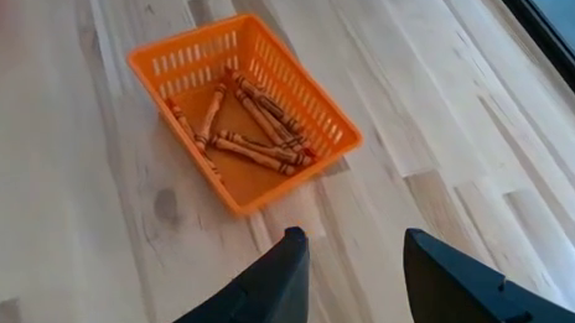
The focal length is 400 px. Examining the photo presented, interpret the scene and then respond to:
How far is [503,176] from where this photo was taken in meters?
0.373

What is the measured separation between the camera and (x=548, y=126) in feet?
1.370

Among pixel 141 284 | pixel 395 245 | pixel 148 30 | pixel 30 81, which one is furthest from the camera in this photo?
pixel 148 30

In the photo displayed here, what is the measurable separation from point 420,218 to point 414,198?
1.9 cm

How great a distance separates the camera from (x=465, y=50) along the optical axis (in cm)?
45.9

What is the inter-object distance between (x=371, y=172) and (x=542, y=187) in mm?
179

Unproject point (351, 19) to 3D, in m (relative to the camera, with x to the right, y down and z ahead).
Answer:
(0.073, -0.160, 0.452)

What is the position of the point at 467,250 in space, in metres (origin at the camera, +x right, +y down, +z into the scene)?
(0.154, 0.076, 0.327)

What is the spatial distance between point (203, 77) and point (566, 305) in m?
0.368

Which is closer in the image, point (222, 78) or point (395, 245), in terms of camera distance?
point (395, 245)

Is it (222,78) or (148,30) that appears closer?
(222,78)

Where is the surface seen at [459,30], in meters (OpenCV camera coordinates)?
(0.209, -0.160, 0.476)

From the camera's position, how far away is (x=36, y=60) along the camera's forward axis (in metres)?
0.358

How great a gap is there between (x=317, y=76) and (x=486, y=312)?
358mm

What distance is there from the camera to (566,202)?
0.369 meters

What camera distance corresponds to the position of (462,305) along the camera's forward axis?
0.221 ft

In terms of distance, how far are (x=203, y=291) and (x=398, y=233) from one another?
15.9 cm

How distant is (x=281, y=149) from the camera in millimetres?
336

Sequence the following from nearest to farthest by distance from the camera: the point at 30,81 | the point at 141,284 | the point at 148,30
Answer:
1. the point at 141,284
2. the point at 30,81
3. the point at 148,30

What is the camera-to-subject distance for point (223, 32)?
1.117 ft

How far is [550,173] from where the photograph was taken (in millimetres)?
384

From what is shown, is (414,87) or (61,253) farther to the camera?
(414,87)

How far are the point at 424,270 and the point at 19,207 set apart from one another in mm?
300
